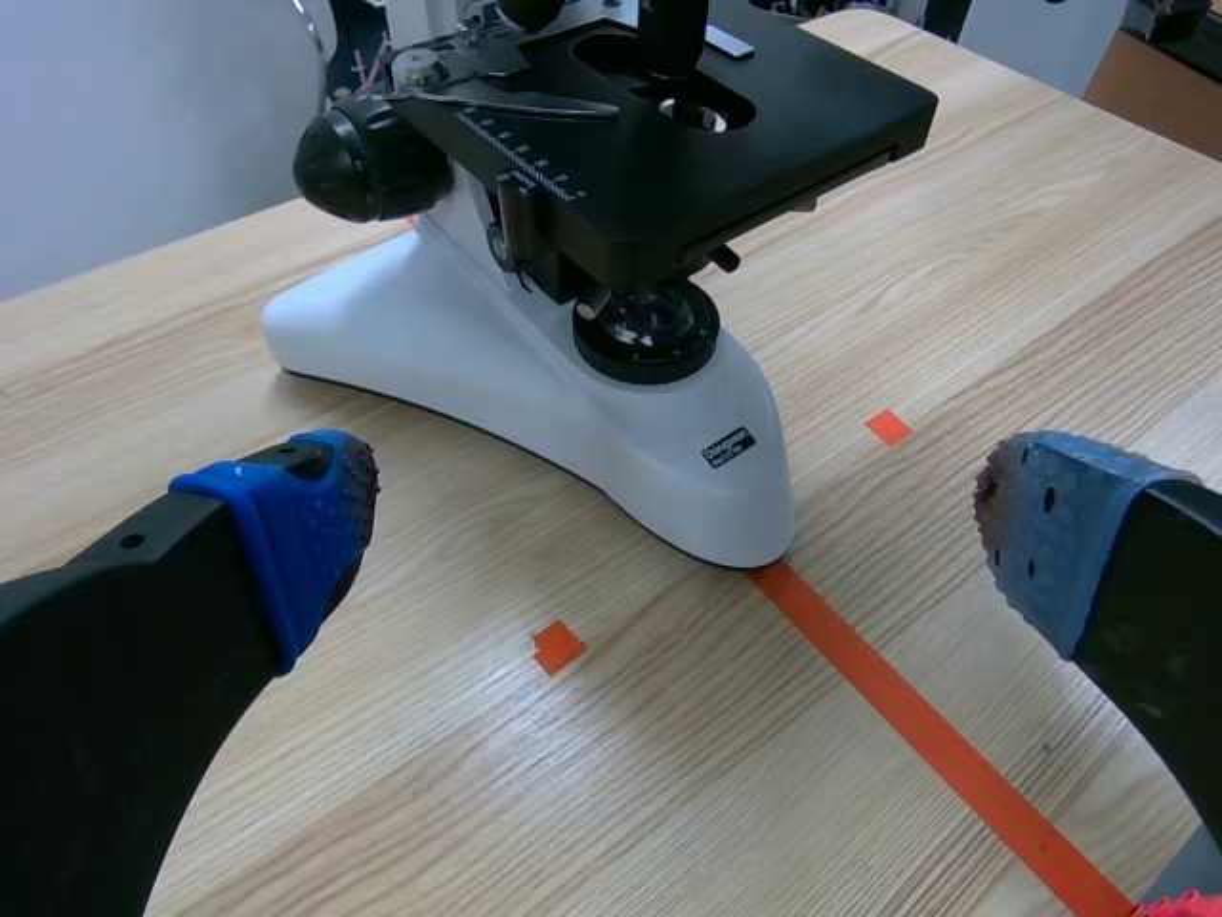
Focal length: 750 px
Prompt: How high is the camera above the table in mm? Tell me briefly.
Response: The camera is 303 millimetres above the table.

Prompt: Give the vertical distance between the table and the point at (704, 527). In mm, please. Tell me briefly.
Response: Relative to the table, the height of the point at (704, 527) is 34 millimetres.

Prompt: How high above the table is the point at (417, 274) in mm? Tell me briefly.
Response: The point at (417, 274) is 60 millimetres above the table.

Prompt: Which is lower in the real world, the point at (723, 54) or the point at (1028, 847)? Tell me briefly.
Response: Of the point at (723, 54) and the point at (1028, 847), the point at (1028, 847) is lower.

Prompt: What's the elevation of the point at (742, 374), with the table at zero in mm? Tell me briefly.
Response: Measured up from the table, the point at (742, 374) is at 65 millimetres.

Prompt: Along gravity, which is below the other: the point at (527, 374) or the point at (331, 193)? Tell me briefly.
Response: Of the point at (527, 374) and the point at (331, 193), the point at (527, 374) is lower.

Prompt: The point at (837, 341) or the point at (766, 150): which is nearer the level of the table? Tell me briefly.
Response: The one that's lower is the point at (837, 341).

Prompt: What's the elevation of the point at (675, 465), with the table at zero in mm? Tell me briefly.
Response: Measured up from the table, the point at (675, 465) is at 57 millimetres.

